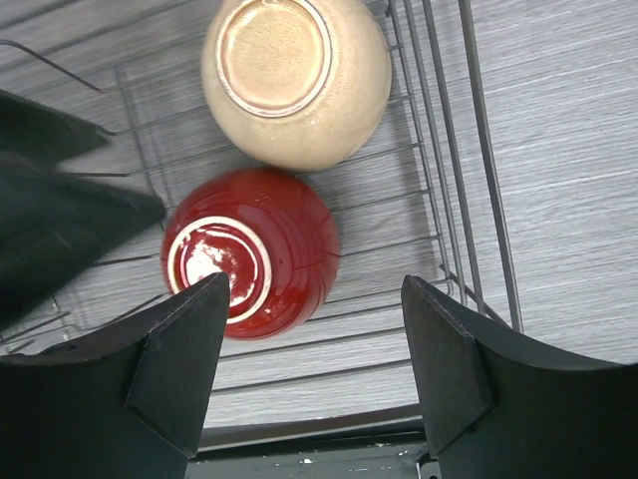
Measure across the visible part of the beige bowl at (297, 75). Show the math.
Physical size ≈ 10.4 cm
Edge pixels: (203, 84), (390, 84)
Apparent size = 390 − 203 = 187 px
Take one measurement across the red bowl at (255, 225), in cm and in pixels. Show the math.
Physical size ≈ 10.2 cm
Edge pixels: (187, 196), (320, 303)
Apparent size = √((320 − 187)² + (303 − 196)²) = 171 px
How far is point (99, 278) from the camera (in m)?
0.322
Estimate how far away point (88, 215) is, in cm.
14.4
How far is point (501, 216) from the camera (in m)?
0.263
